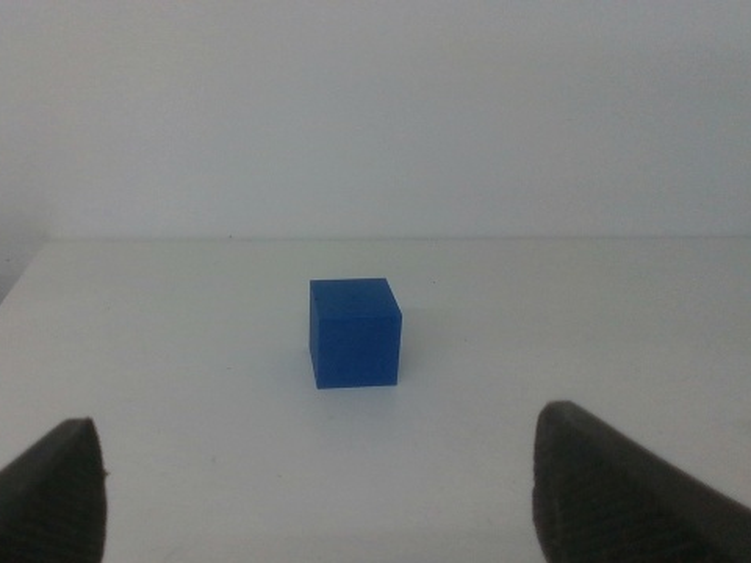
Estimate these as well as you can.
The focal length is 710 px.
Quick one: lateral offset from the jaws to the small dark blue matte cube?
(1) 28 mm to the left
(2) 28 mm to the right

2

Is the small dark blue matte cube beyond where the jaws end up after a 400 mm advance along their pointing direction?
(1) No
(2) Yes

1

